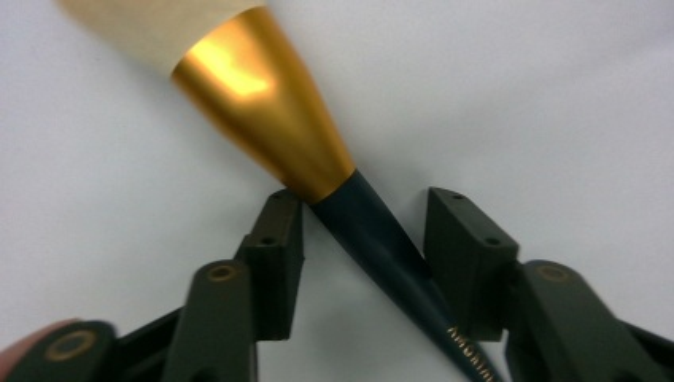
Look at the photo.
Query: Hey, which is nearer the camera, the point at <565, 218> or the makeup brush near <350, 209>?
Result: the makeup brush near <350, 209>
Query: What's the distance to the point at <256, 177> from the camera position?
Result: 103 millimetres
Query: Is the point at <625, 89> more distant from the camera than 50 millimetres?
Result: yes
Query: distance camera the point at <323, 209>
Result: 84 millimetres
